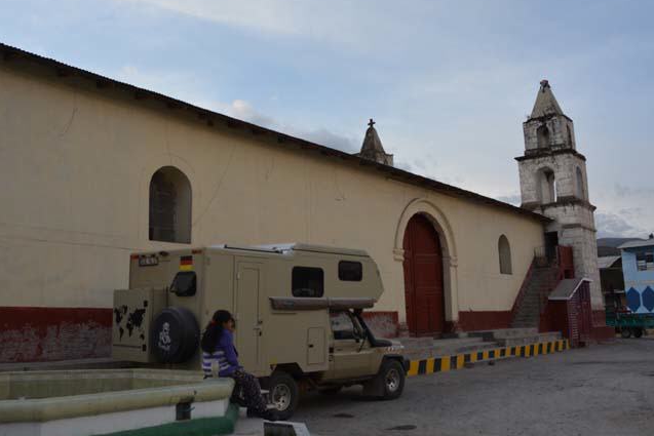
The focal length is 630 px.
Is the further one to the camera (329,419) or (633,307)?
(633,307)

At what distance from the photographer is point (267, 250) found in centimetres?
967

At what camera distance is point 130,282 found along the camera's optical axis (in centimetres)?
975

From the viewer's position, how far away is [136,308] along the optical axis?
9063mm

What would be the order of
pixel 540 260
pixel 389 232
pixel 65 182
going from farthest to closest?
pixel 540 260 > pixel 389 232 > pixel 65 182

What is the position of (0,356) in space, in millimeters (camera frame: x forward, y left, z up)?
(9588, 4948, -2100)

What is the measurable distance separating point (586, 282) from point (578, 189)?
4.54m

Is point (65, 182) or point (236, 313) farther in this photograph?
point (65, 182)

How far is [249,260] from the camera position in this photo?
9.21 meters

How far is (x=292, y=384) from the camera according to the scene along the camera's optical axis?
31.0 ft

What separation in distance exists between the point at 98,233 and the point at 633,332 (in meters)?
29.7

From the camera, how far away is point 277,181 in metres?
15.0

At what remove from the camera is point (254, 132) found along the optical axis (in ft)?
47.0

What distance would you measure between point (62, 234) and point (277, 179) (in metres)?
5.57

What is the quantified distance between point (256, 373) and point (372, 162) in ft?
32.1

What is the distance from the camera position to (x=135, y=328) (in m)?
9.04

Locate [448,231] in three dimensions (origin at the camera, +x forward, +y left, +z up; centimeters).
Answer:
(2131, -410, -45)

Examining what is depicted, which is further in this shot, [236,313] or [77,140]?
[77,140]

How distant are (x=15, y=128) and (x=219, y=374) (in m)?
5.81

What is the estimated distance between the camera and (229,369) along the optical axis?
7.29 m

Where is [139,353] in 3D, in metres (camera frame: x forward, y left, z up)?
(8.94, 2.66, -1.92)

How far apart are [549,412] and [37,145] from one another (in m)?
9.19

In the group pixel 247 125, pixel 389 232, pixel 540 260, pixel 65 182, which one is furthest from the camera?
pixel 540 260
